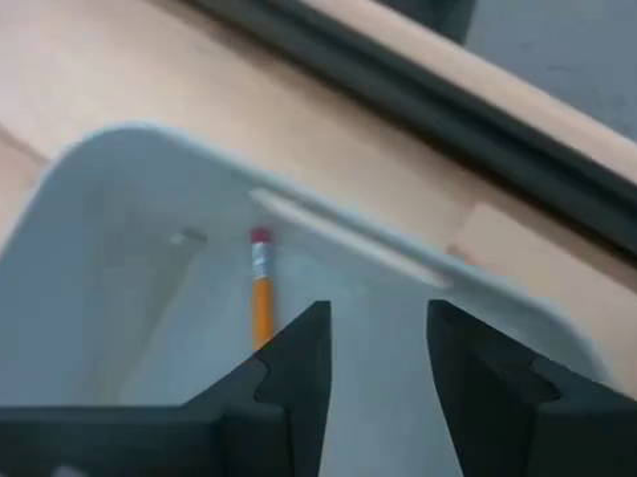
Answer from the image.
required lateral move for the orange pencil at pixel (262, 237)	Left.
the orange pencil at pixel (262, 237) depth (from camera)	17.1 centimeters.
